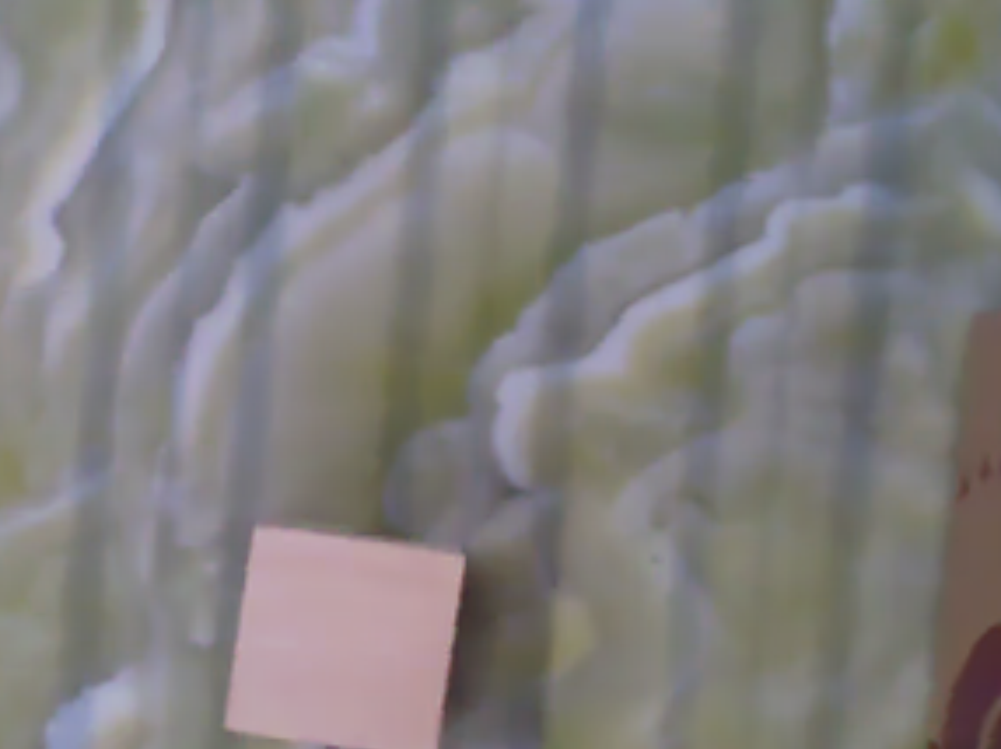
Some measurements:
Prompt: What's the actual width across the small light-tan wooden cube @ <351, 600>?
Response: 0.050 metres.

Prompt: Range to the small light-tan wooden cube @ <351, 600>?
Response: 0.367 metres.

